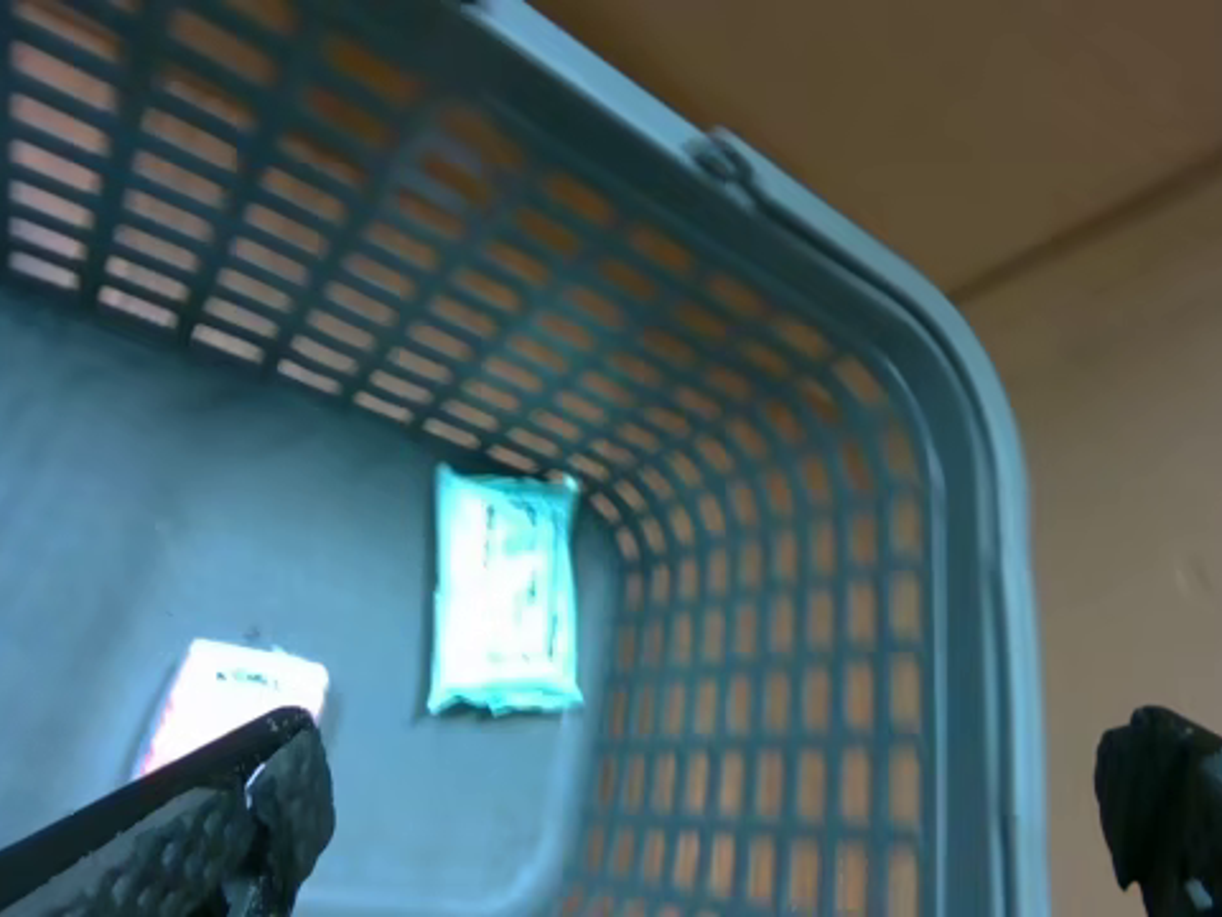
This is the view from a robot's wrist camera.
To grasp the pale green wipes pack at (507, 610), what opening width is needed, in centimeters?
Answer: 6.9 centimeters
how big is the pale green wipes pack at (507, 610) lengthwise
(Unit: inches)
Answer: 4.6 inches
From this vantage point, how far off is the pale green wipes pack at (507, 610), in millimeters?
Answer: 412 millimeters
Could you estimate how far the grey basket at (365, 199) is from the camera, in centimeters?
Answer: 29.1 centimeters
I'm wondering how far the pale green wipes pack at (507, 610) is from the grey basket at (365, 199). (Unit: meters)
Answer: 0.207 meters
